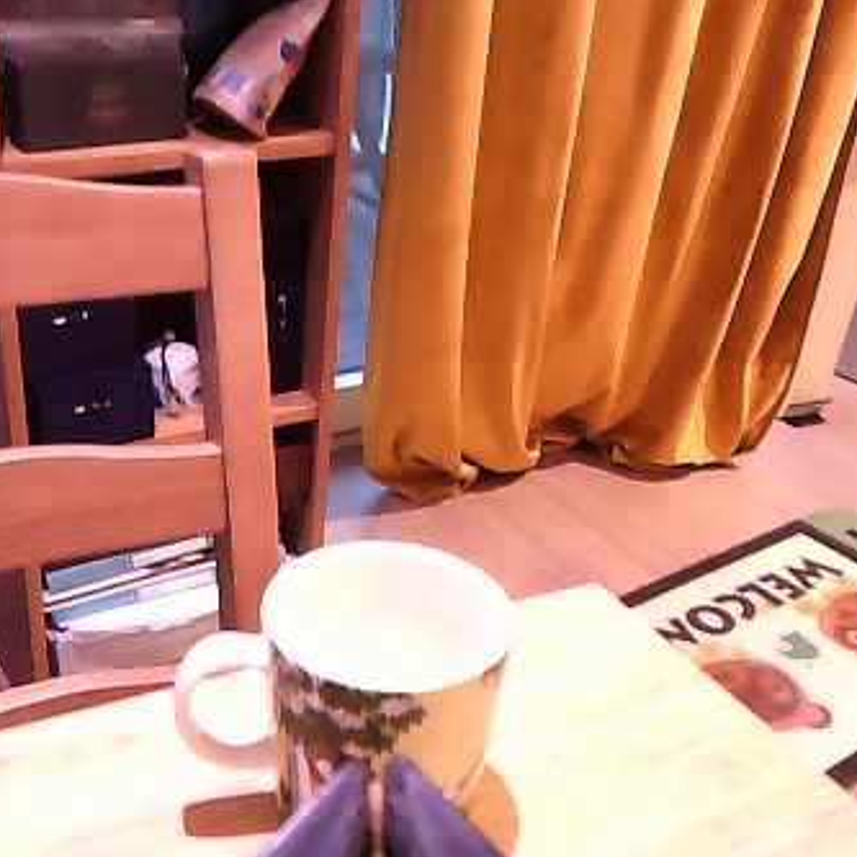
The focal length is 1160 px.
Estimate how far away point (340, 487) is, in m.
2.095
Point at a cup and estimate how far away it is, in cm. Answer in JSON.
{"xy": [384, 642], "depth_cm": 42.2}
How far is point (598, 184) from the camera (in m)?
1.824
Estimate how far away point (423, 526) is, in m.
1.982
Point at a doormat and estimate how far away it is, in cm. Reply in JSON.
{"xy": [847, 631], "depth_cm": 178.4}
